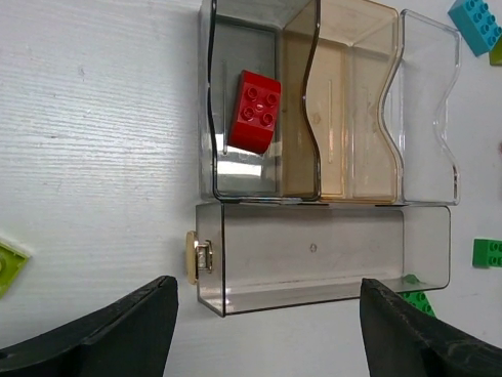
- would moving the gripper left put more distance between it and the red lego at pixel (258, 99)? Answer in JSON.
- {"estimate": false}
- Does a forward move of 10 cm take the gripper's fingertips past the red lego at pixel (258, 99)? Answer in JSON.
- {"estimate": false}
